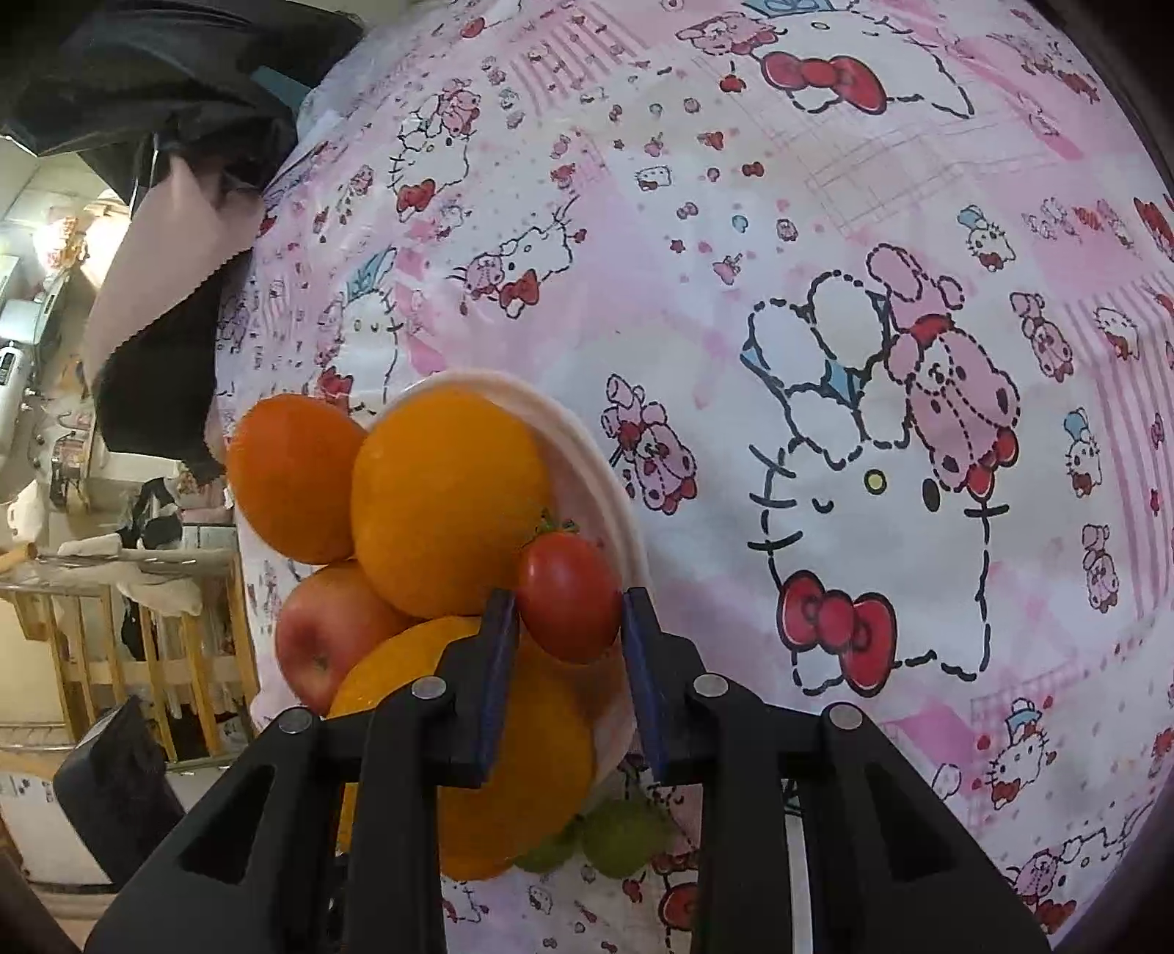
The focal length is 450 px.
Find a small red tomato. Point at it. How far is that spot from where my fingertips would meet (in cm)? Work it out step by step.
Where the fingertips would meet: pixel (572, 612), depth ~ 12.9 cm
Small red tomato: pixel (568, 597), depth ~ 11.2 cm
Ahead = object depth - fingertip depth = 11.2 - 12.9 = -1.7 cm
Right of the fingertips ~ -0.1 cm
Down from the fingertips ~ -0.9 cm
Total distance = sqrt(ahead**2 + right**2 + down**2) = sqrt((-1.7)**2 + (-0.1)**2 + (-0.9)**2) = 1.9 cm
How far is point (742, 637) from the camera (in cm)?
13.4
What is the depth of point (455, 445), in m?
0.137
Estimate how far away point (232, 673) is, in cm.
124.4
